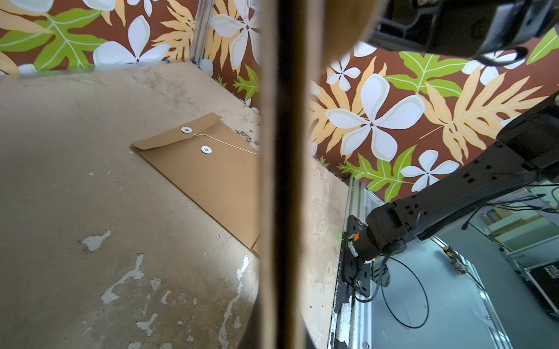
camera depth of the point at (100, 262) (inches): 10.1
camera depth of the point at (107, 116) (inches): 15.6
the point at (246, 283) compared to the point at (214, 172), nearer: point at (246, 283)
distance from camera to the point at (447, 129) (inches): 22.0
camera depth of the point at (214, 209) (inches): 15.0
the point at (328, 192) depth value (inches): 23.8
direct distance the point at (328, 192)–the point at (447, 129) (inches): 14.7
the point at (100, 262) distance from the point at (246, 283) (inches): 8.0
